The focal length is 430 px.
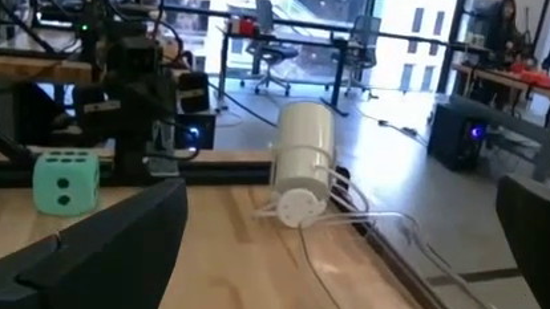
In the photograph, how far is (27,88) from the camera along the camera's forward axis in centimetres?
168.8

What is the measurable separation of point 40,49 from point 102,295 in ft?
6.567

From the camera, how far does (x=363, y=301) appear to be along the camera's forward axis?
56.5 centimetres

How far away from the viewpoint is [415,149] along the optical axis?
13.143 ft

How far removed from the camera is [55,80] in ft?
5.323

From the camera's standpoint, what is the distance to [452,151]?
11.684 feet

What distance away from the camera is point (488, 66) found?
144.89 inches

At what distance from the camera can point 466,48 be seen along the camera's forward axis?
4138 mm

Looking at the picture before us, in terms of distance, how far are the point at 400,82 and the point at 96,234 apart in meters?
5.762

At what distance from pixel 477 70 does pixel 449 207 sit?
55.92 inches

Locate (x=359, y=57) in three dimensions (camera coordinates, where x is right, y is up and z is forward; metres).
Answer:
(1.050, 1.203, 5.245)

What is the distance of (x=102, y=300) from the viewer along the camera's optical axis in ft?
0.249

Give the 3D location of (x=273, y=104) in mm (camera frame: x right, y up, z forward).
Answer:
(-13, 548, 4676)

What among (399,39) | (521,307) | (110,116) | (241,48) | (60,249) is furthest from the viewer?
(399,39)

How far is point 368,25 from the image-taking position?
205.96 inches

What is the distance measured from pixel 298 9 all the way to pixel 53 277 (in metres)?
5.406

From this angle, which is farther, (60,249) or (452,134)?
(452,134)

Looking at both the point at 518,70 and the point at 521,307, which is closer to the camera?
the point at 521,307

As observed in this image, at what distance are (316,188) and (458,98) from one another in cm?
368.1

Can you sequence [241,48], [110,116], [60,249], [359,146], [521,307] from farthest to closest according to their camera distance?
[241,48]
[359,146]
[521,307]
[110,116]
[60,249]

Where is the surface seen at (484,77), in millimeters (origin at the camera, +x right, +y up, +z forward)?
(1894, 694, 3731)

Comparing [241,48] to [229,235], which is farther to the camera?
[241,48]

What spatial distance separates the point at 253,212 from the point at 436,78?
17.446ft
